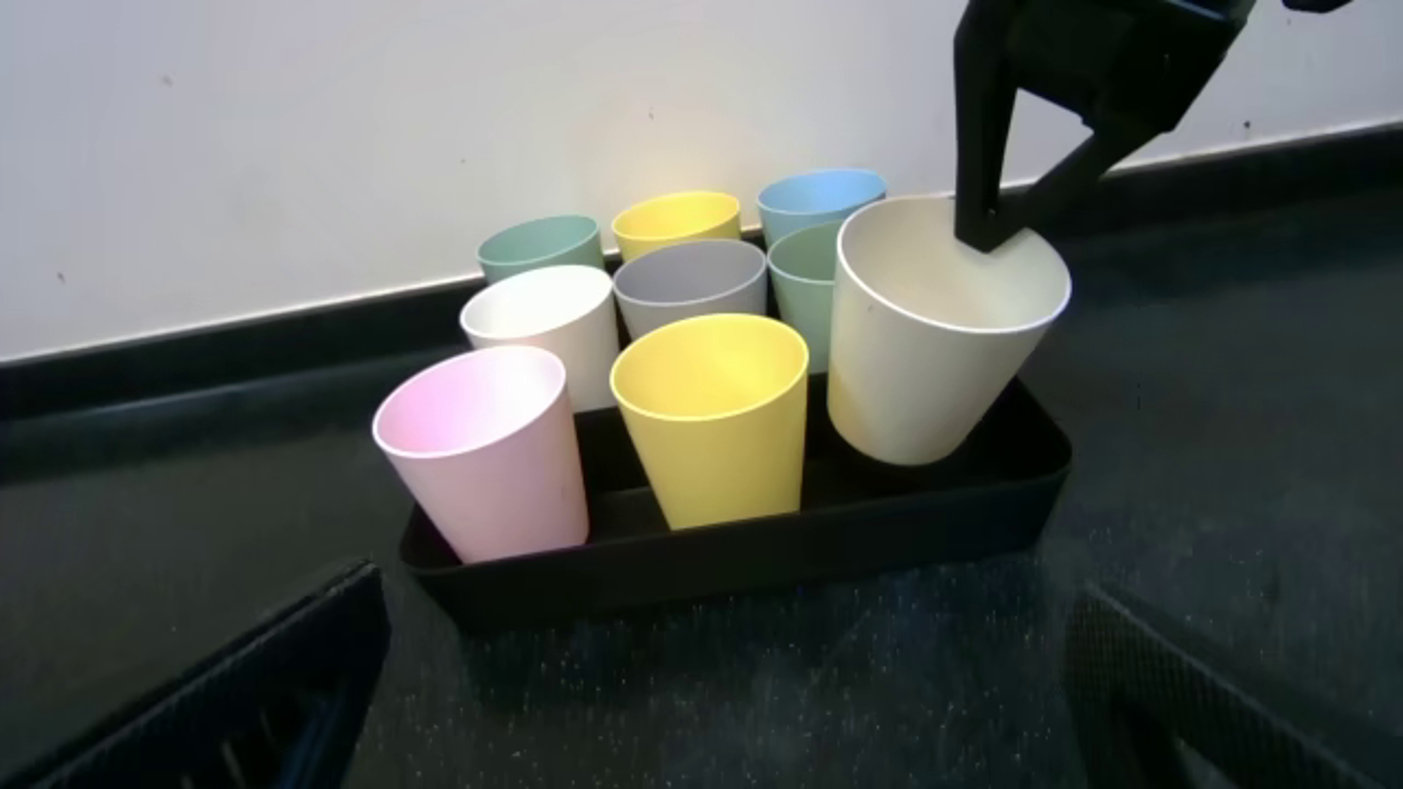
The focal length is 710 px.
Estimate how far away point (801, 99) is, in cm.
47.6
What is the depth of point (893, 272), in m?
0.28
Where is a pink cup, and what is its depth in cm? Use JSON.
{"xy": [485, 448], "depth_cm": 25.5}
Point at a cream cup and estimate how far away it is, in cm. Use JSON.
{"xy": [945, 347], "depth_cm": 23.2}
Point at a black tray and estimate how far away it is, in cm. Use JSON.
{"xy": [724, 546], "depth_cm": 27.3}
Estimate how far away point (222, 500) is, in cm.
41.5
